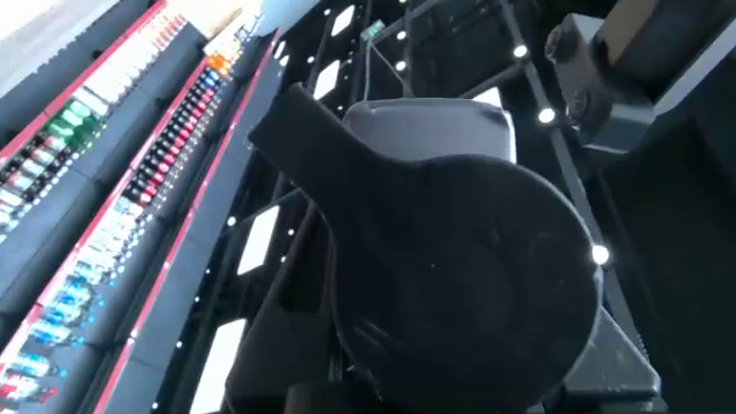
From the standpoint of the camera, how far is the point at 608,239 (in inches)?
103.97

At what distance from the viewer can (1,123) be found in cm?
197.1

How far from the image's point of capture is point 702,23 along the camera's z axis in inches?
6.53

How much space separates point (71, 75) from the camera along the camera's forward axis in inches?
90.45

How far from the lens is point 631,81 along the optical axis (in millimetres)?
185

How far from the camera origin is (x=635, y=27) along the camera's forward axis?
0.589ft

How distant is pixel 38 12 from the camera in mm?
372

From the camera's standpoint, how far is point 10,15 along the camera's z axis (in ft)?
1.147
